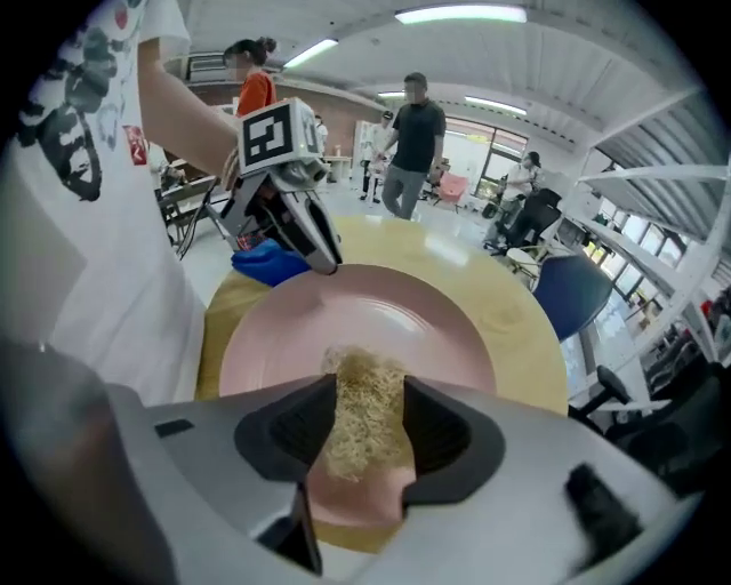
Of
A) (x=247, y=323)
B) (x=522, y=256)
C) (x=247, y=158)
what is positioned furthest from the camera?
(x=522, y=256)

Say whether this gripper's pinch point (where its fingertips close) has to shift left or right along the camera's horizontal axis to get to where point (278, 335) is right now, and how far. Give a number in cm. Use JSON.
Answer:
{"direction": "left", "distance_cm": 9.0}

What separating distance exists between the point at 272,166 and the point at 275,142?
0.072ft

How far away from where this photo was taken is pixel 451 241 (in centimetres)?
41.6

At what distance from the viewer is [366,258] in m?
0.305

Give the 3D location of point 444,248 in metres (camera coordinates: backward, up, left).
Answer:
(-0.379, 0.103, -0.180)

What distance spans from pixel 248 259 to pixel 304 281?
0.119 metres

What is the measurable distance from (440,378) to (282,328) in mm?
166

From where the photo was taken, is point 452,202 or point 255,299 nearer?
point 255,299

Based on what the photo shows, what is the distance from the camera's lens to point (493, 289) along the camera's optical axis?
28.9cm

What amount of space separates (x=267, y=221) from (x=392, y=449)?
261 mm

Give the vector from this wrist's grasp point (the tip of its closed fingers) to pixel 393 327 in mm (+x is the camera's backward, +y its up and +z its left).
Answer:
(-54, 20, -31)

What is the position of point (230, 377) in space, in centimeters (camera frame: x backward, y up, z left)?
(-12.3, -7.8, 12.6)

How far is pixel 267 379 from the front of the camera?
143mm

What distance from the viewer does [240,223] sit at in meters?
0.168

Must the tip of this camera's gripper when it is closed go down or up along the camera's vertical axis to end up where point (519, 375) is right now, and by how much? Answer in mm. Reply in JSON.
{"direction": "down", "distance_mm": 55}

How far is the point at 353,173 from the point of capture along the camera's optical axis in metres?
4.811

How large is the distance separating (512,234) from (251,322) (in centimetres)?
262.5

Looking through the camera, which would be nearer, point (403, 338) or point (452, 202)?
point (403, 338)

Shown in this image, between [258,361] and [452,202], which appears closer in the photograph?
[258,361]

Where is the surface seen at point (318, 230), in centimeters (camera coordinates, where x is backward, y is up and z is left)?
(-18.7, 7.1, 5.7)

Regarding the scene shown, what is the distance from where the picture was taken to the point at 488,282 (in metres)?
0.302

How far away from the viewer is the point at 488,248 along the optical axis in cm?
241.5

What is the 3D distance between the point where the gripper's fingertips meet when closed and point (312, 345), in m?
0.083

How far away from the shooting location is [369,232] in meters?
0.388

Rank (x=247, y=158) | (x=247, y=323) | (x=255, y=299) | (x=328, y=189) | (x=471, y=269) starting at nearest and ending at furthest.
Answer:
(x=247, y=158) < (x=247, y=323) < (x=255, y=299) < (x=471, y=269) < (x=328, y=189)

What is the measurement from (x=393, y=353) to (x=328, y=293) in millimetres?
113
